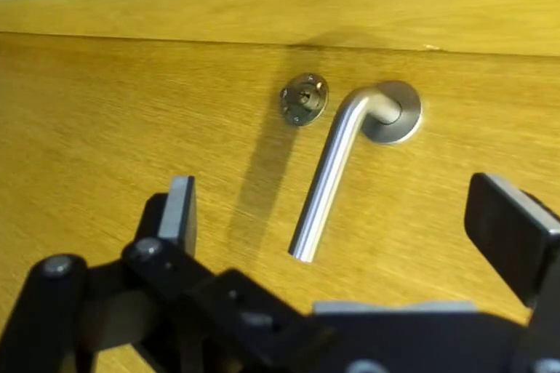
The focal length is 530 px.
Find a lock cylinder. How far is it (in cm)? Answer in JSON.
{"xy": [305, 99], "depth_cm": 42.5}
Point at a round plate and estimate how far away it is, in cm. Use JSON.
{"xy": [407, 116], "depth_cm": 36.7}
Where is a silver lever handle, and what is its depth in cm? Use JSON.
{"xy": [329, 182], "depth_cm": 33.6}
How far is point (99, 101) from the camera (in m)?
0.695
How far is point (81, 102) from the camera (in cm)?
73.1
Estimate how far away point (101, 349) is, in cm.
11.4
